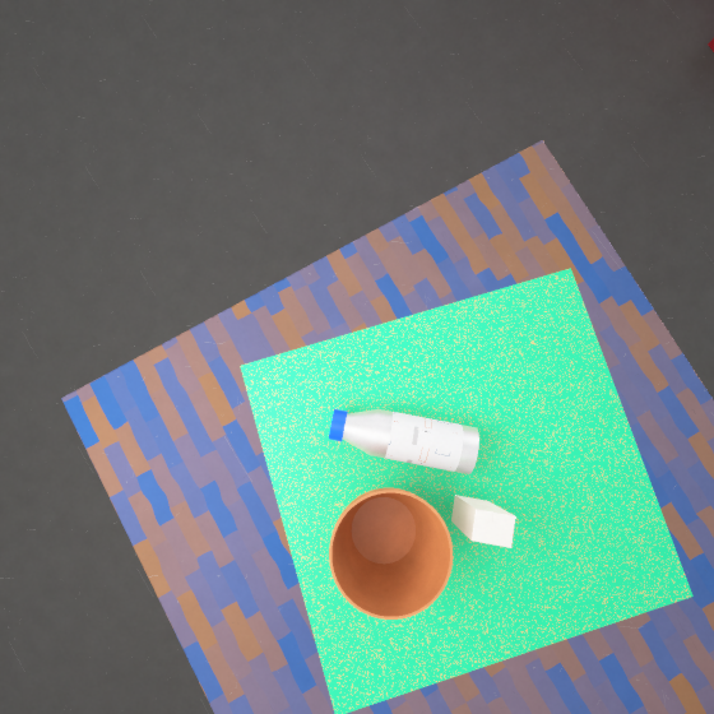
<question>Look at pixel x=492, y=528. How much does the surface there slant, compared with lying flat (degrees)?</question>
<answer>0</answer>
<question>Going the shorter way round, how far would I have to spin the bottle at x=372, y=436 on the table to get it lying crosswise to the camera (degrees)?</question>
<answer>11</answer>
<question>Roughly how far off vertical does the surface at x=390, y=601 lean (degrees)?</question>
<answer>7</answer>
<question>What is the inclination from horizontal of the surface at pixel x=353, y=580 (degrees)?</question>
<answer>81</answer>
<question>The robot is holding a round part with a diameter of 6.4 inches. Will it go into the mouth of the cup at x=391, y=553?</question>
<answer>no</answer>
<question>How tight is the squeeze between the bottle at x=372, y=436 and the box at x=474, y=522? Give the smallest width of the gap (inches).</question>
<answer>0.9</answer>
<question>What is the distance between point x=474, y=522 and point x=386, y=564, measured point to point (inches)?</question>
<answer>4.6</answer>
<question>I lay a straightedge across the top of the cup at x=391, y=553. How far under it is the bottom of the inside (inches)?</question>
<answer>3.5</answer>
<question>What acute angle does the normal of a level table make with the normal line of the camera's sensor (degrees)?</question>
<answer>8</answer>
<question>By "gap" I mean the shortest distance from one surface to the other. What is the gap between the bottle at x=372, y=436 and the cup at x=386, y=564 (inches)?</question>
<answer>1.1</answer>
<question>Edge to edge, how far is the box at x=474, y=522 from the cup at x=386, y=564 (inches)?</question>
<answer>0.7</answer>
